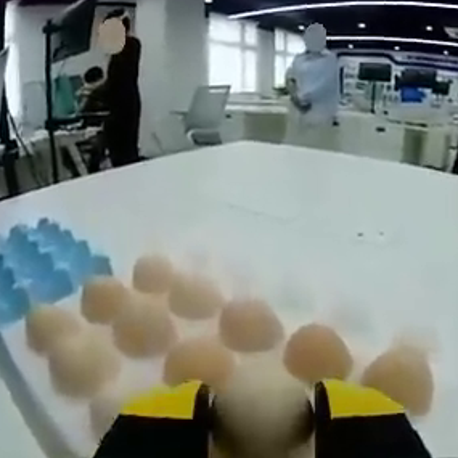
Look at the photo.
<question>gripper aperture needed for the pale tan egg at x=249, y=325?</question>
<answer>approx. 1.6 in</answer>
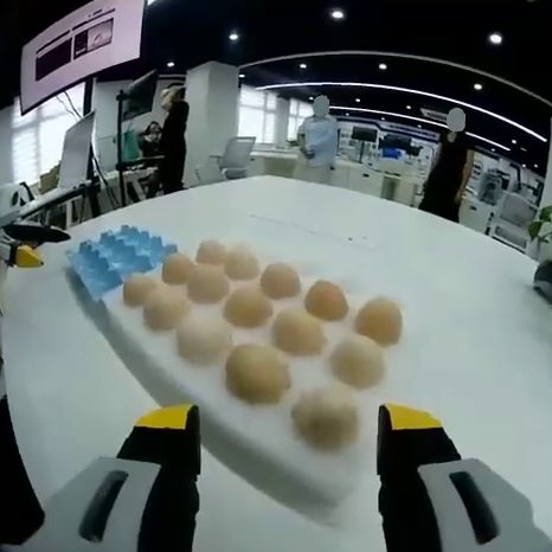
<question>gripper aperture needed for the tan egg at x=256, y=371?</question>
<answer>approx. 1.6 in</answer>
